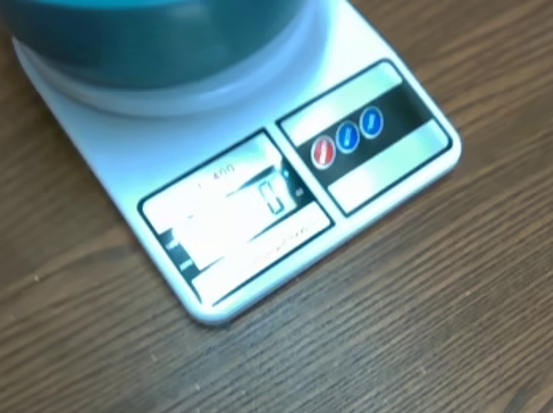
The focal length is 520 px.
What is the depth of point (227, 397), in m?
0.217
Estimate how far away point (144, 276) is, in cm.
23.1
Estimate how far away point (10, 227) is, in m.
0.235
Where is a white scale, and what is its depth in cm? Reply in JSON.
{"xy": [254, 163], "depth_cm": 22.9}
